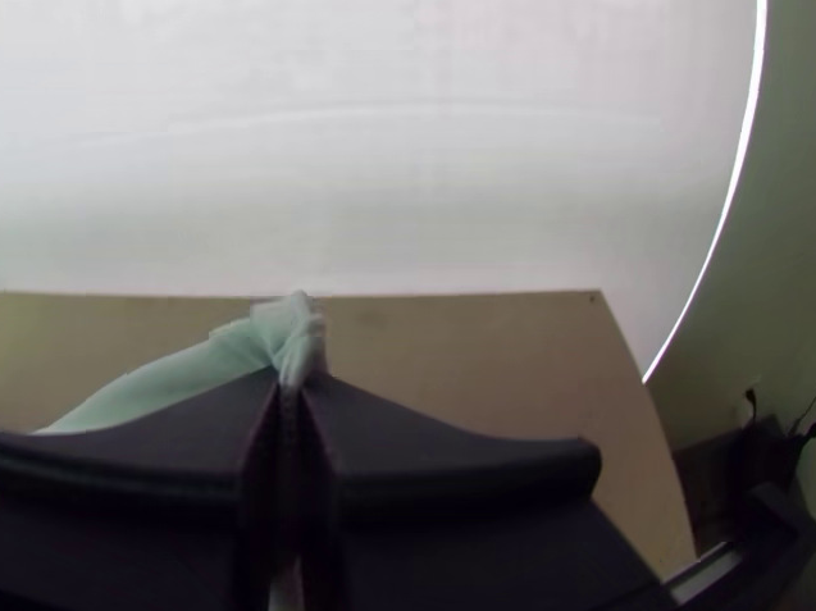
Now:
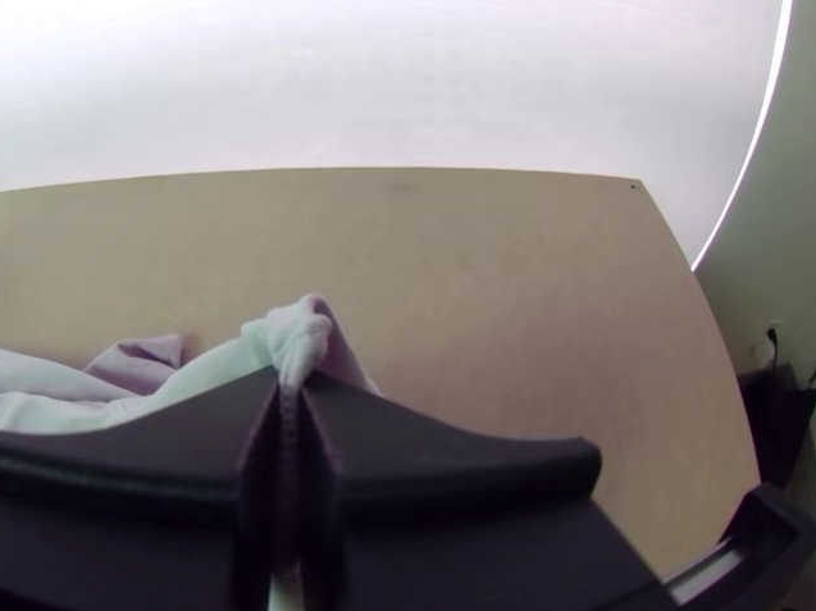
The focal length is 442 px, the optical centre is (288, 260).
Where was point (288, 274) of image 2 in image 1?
hidden
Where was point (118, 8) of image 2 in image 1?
[113, 135]
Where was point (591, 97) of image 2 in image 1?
[554, 215]
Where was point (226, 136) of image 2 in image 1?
[213, 259]
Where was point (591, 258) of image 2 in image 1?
[544, 375]
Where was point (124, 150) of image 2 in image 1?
[119, 264]
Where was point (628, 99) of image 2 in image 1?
[591, 212]
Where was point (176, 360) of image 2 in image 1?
hidden
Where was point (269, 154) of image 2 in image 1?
[253, 276]
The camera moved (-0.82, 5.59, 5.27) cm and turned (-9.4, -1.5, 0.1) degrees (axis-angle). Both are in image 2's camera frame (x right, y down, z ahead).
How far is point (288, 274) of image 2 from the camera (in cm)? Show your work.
In image 1: hidden, so can't triangulate
Depth ≈ 38.8 cm
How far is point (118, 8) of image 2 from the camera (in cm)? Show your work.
In image 1: (113, 135)
Lens distortion: too large to triangulate
Depth ≈ 41.5 cm
